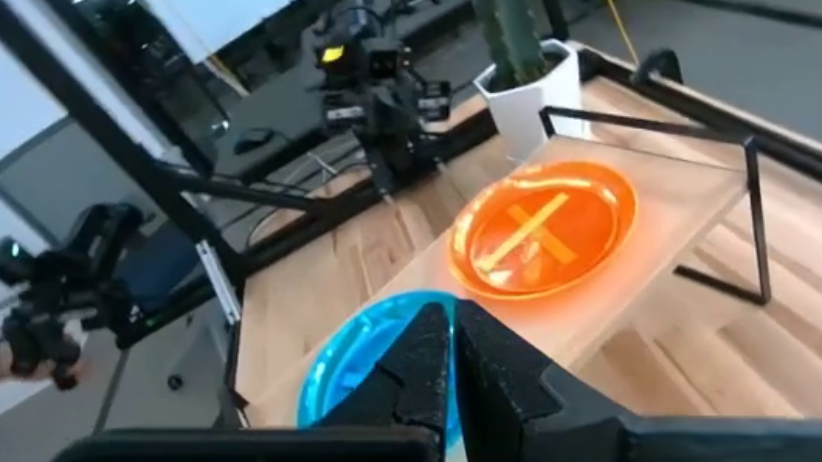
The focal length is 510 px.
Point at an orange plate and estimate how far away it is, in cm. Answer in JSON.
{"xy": [543, 225], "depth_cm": 42.8}
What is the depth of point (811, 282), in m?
0.439
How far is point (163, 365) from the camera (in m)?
2.480
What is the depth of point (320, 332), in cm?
70.8
